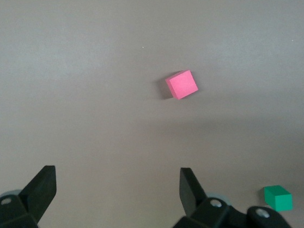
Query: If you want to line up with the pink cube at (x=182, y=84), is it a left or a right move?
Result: right
